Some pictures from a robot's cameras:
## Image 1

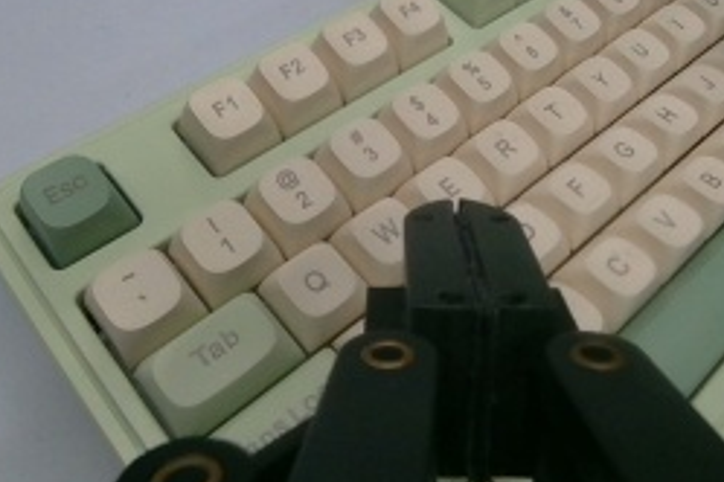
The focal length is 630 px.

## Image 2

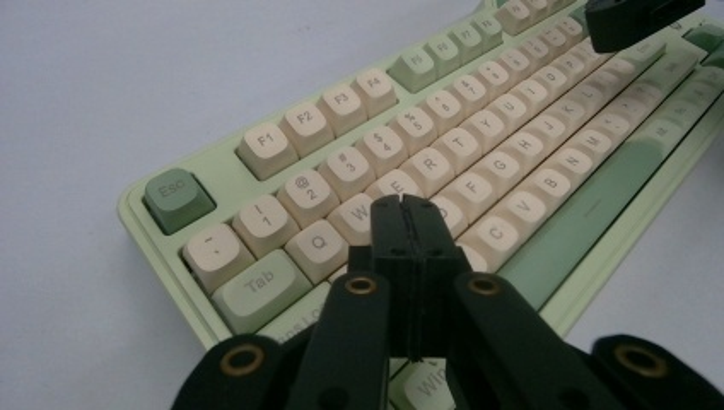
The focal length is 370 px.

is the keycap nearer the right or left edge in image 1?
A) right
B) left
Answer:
B)
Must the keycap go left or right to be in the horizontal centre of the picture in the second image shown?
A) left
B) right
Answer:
B)
